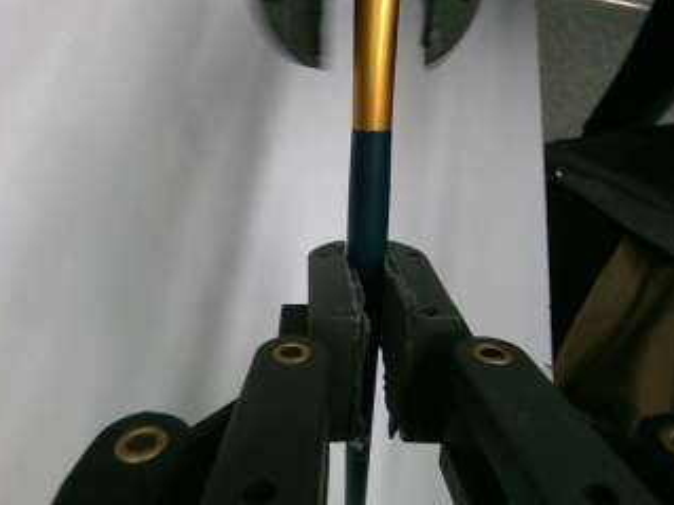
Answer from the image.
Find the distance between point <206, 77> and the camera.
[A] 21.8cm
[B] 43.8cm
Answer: A
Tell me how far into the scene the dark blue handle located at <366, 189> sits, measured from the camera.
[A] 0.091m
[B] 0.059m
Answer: A
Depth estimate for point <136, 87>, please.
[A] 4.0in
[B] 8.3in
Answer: B
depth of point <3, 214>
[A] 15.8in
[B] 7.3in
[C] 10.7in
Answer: B
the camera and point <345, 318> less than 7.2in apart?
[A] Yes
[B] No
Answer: A
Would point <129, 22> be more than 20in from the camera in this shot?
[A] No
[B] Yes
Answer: A
